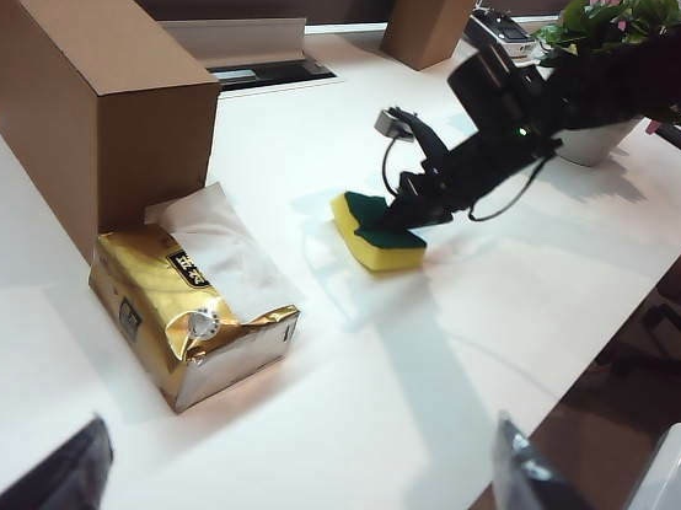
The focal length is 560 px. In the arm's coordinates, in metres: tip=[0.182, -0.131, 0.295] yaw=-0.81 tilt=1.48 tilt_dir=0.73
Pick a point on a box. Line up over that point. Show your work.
Box: pixel (105, 105)
Going straight down, the gripper lands: below the picture
Offset right in the picture: about -0.135 m
Offset up in the picture: about 0.282 m
Picture right, in the arm's axes = (cos(yaw), sin(yaw)) = (cos(-0.81), sin(-0.81)) = (0.689, -0.724)
Picture up, in the arm's axes = (-sin(yaw), cos(yaw)) = (0.724, 0.689)
Move = offset right * picture right + offset up * picture up = -0.135 * (0.689, -0.724) + 0.282 * (0.724, 0.689) = (0.111, 0.292) m
New position = tip + move = (0.182, -0.131) + (0.111, 0.292) = (0.293, 0.161) m
Distance to move = sqrt(0.111^2 + 0.292^2) = 0.312 m
Already lined up (within 0.02 m)? 0.312 >= 0.02, so no
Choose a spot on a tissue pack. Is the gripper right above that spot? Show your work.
Tissue pack: pixel (192, 344)
Going straight down, the gripper lands: below the picture
Offset right in the picture: about -0.049 m
Offset up in the picture: about 0.200 m
Picture right, in the arm's axes = (cos(yaw), sin(yaw)) = (cos(-0.81), sin(-0.81)) = (0.689, -0.724)
Picture up, in the arm's axes = (-sin(yaw), cos(yaw)) = (0.724, 0.689)
Move = offset right * picture right + offset up * picture up = -0.049 * (0.689, -0.724) + 0.200 * (0.724, 0.689) = (0.111, 0.173) m
New position = tip + move = (0.182, -0.131) + (0.111, 0.173) = (0.293, 0.042) m
Distance to move = sqrt(0.111^2 + 0.173^2) = 0.206 m
Lined up (within 0.02 m)? 0.206 >= 0.02, so no
